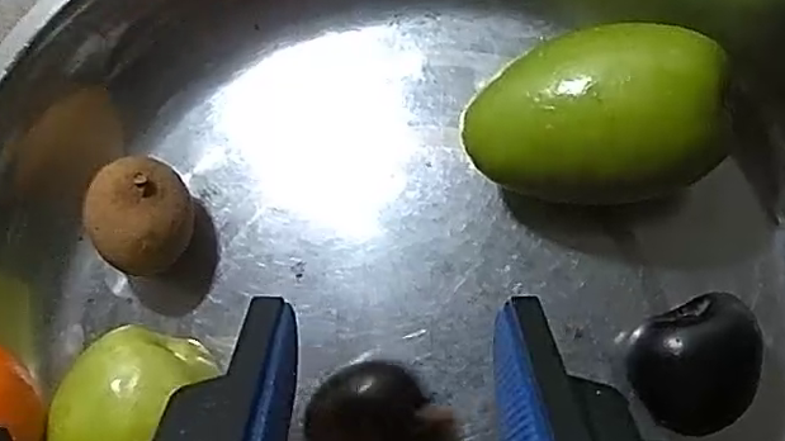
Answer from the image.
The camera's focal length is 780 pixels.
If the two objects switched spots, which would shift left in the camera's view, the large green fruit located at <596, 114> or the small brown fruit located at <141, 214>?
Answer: the large green fruit
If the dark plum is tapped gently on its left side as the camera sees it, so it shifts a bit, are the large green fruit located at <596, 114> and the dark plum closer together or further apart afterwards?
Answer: closer together
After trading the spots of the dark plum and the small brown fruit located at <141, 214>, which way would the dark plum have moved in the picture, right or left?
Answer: left
